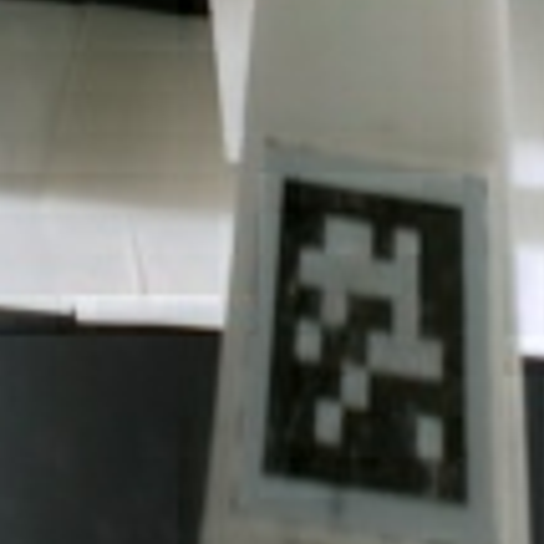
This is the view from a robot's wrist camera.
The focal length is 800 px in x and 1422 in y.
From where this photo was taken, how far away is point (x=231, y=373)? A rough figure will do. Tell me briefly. It's 3 inches away.
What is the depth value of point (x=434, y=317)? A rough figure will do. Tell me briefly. Approximately 3 inches.
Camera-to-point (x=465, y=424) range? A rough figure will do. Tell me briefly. Its depth is about 3 inches.
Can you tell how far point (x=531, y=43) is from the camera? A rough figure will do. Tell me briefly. Its depth is about 6 inches.
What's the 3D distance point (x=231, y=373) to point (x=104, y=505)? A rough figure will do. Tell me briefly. Approximately 8 inches.
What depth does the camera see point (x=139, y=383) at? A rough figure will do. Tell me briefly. Looks like 9 inches.
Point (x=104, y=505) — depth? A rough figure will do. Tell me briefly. Estimated at 11 inches.
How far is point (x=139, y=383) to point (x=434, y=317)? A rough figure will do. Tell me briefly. About 6 inches.
